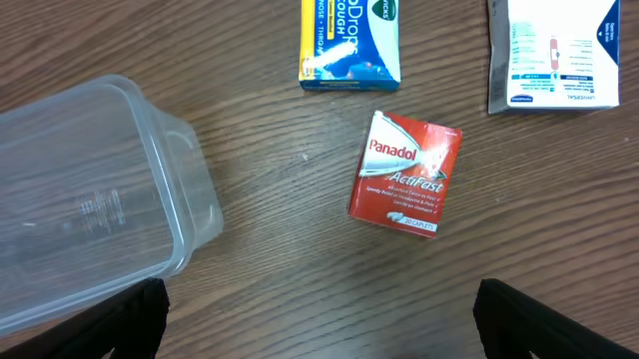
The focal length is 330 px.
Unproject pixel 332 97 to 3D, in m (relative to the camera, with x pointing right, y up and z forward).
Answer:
(0.015, 0.072, 0.288)

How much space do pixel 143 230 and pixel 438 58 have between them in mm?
309

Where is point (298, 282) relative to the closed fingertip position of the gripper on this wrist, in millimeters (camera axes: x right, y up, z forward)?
(-16, -58, 194)

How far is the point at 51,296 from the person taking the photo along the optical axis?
30.7 cm

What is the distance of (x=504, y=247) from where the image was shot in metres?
0.274

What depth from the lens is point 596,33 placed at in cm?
23.4

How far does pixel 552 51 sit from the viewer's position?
0.767 feet

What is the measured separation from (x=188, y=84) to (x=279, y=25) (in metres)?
0.099

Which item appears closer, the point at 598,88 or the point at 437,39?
the point at 598,88

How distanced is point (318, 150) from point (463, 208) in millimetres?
136

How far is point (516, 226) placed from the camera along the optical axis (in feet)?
0.898

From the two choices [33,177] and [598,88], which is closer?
[598,88]

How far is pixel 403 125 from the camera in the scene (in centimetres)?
25.3

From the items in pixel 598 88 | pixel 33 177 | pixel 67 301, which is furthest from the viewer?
pixel 33 177

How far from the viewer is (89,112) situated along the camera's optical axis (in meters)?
0.232

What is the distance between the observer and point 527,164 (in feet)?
0.897

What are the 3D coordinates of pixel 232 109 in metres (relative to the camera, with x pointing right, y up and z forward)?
(-0.077, 0.063, 0.295)

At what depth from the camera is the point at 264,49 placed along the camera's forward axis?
29.3 centimetres

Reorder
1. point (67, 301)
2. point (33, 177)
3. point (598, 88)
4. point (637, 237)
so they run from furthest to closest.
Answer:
point (33, 177) > point (637, 237) > point (598, 88) > point (67, 301)

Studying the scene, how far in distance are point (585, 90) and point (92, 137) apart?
0.400 m

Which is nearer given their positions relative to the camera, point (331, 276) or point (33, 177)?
point (331, 276)

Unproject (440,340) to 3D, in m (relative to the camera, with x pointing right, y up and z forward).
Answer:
(0.107, -0.141, 0.278)

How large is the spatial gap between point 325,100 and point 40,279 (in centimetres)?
32.1

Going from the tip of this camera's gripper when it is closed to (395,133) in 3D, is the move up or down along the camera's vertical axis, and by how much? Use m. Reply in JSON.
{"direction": "up", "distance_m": 0.070}

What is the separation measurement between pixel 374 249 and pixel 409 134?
4.11 inches

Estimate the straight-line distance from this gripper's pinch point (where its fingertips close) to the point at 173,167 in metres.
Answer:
0.140

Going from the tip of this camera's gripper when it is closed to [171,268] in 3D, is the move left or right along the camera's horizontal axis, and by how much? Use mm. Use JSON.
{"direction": "left", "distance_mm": 87}
